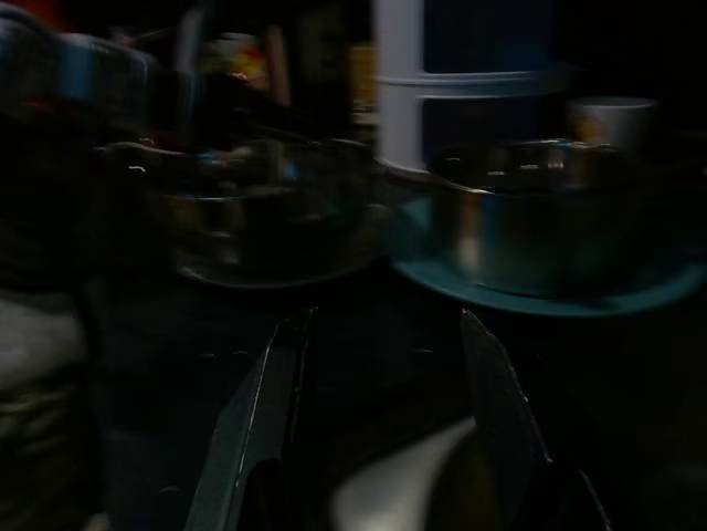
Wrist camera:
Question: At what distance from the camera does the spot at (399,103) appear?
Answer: 535 millimeters

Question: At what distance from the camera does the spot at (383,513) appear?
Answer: 196 millimeters

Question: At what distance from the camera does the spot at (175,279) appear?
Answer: 344 millimeters

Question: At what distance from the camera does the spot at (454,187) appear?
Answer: 283 millimeters

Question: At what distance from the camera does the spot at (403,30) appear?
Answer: 498 millimeters

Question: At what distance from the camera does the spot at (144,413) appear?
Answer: 222 millimeters

